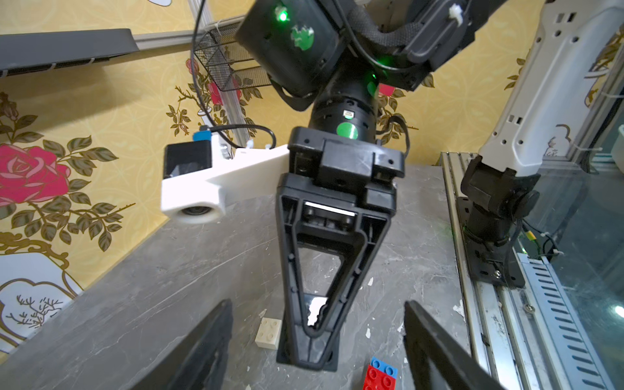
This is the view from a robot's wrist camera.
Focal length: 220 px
Determine the axial distance between the fingertips and the red lego brick at [378, 377].
Options: 0.069 m | 0.046 m | 0.154 m | 0.103 m
Answer:
0.069 m
Looking at the wrist camera feed, what's the up/down separation between the red lego brick at [378, 377] and the gripper's pointing line?
Options: up by 0.205 m | down by 0.205 m
Answer:
down by 0.205 m
How far do I need to slide sideways to line up with the red lego brick at [378, 377]?
Options: left by 0.074 m | right by 0.074 m
Answer:
right by 0.074 m
